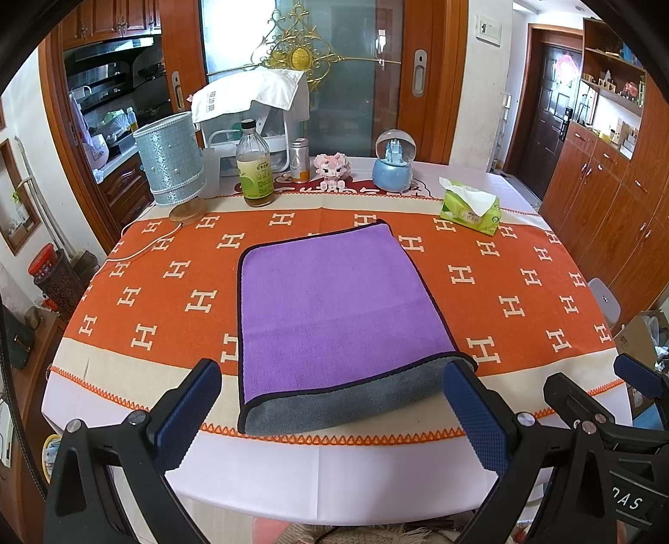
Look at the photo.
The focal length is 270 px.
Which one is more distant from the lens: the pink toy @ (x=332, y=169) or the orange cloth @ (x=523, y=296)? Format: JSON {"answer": "pink toy"}
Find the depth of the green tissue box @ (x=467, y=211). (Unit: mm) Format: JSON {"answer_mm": 501}
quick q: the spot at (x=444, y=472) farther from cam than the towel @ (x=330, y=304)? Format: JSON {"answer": false}
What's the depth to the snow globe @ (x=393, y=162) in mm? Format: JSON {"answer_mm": 592}
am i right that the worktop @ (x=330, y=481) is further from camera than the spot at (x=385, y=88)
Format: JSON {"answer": false}
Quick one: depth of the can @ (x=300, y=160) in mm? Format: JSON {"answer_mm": 622}
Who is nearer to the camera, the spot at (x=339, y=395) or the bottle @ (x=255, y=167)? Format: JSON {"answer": "spot at (x=339, y=395)"}
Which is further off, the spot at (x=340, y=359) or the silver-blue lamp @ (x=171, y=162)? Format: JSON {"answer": "silver-blue lamp @ (x=171, y=162)"}
